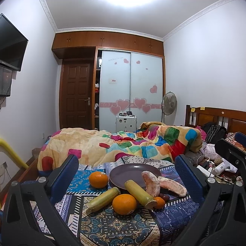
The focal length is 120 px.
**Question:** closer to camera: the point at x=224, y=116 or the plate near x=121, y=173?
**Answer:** Should be the plate near x=121, y=173.

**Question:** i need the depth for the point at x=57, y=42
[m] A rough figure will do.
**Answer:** That's 1.76 m.

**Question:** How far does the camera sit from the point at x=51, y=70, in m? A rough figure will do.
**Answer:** About 2.07 m.

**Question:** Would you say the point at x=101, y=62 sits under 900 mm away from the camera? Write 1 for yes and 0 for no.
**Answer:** 0

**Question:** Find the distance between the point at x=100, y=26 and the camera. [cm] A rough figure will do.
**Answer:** I'd say 181 cm.

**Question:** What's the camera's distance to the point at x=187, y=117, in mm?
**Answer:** It's about 1736 mm away.

